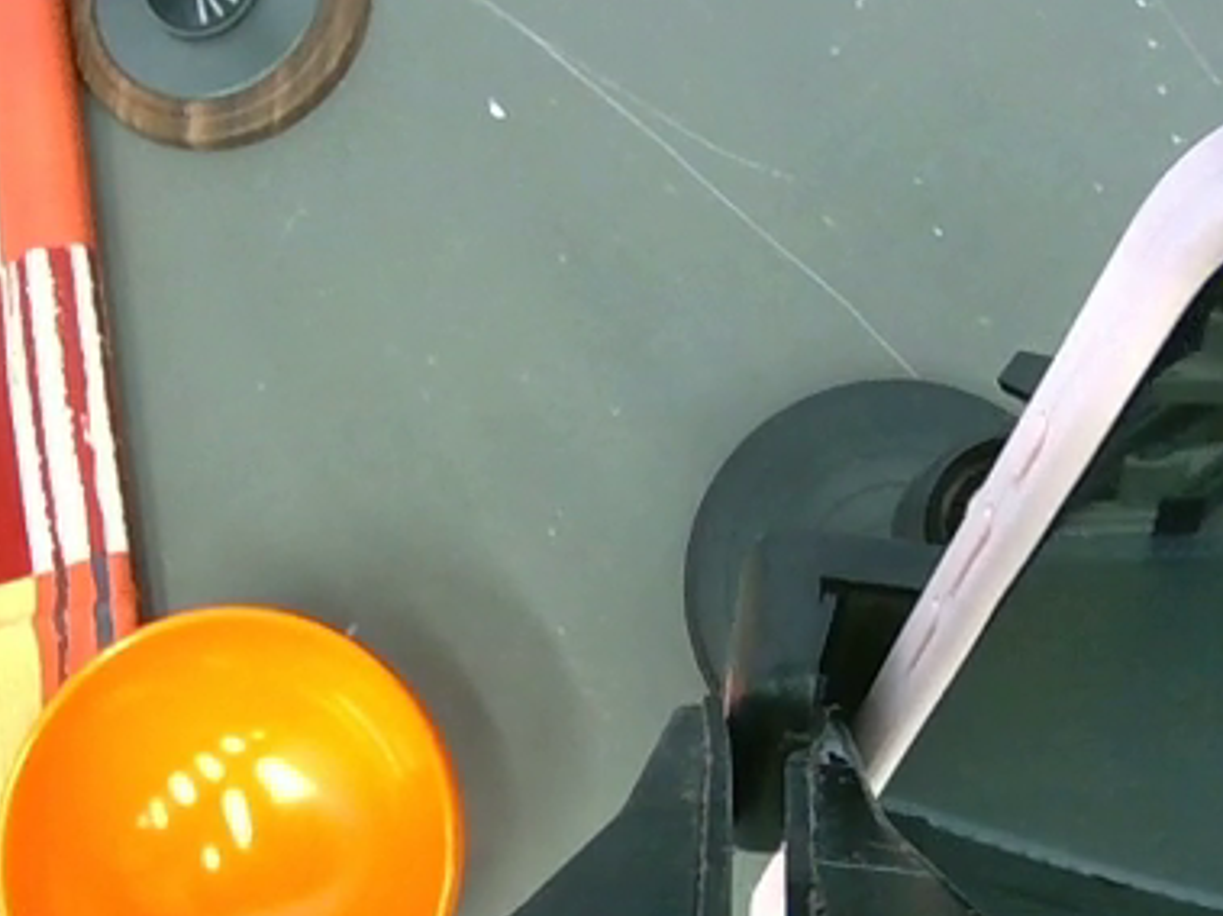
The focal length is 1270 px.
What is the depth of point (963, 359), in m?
0.35
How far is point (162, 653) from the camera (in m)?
0.31
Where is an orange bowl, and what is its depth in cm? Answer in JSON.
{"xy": [237, 782], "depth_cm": 32.3}
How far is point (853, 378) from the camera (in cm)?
35.5
